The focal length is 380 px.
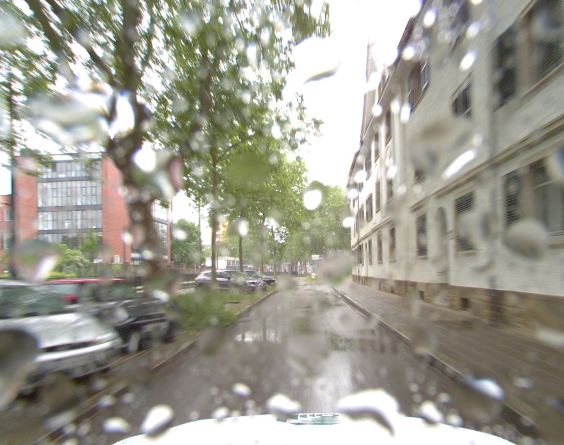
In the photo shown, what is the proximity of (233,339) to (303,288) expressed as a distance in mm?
59613

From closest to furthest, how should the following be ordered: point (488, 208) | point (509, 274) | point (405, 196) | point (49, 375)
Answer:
1. point (49, 375)
2. point (509, 274)
3. point (488, 208)
4. point (405, 196)

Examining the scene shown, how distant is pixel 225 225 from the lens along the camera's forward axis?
107 feet

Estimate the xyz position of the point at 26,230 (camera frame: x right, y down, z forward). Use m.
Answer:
(-34.88, 1.38, 54.93)

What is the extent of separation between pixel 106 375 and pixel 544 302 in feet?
24.3

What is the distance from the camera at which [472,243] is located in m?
9.94

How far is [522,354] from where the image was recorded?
18.3ft

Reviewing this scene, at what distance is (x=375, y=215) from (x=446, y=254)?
35.1 ft

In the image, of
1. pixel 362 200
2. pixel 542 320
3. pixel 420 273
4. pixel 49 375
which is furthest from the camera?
pixel 362 200

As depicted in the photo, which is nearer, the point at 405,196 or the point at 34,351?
the point at 34,351

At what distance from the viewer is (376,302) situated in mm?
14967

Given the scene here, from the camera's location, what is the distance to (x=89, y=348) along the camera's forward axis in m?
4.80

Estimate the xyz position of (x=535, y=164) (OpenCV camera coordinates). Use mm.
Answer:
(4958, -1101, 7339)

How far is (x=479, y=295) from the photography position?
30.6 feet

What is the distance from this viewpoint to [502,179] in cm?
843

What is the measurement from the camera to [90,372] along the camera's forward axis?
4704 mm

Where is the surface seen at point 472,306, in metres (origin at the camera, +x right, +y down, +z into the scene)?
(5.11, 2.21, 9.70)

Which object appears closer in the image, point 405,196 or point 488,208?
point 488,208

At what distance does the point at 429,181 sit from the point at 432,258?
106 inches

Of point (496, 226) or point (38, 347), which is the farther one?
point (496, 226)

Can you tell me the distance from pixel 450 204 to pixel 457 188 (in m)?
0.72

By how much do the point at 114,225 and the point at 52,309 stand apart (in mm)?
53906

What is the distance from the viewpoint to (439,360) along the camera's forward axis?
5.65m
